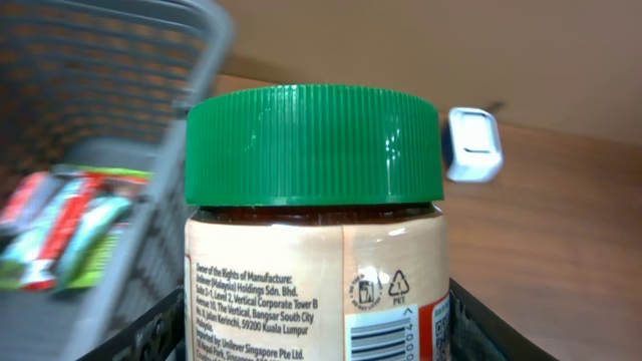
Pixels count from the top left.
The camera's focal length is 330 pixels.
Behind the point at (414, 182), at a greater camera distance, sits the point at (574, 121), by 27.0 in.
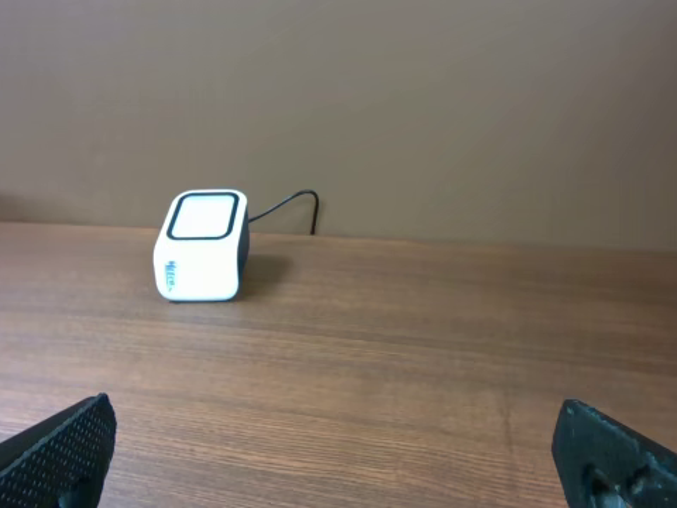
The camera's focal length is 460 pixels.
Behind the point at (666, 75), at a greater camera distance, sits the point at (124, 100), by 4.2 in.
